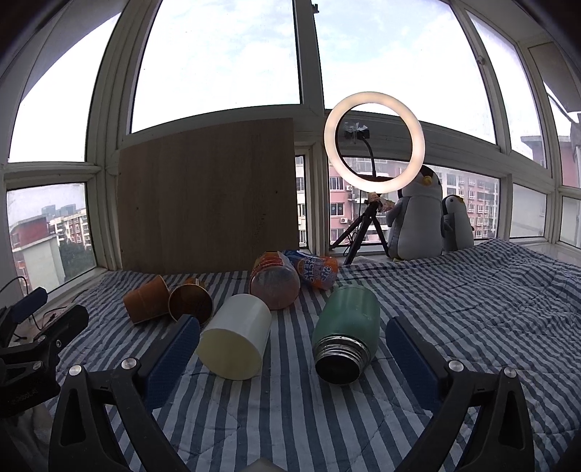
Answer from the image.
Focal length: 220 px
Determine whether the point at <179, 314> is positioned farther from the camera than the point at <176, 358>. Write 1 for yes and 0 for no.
1
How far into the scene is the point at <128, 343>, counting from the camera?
About 25.7 centimeters.
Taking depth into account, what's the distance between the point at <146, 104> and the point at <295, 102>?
About 51.4 centimeters.
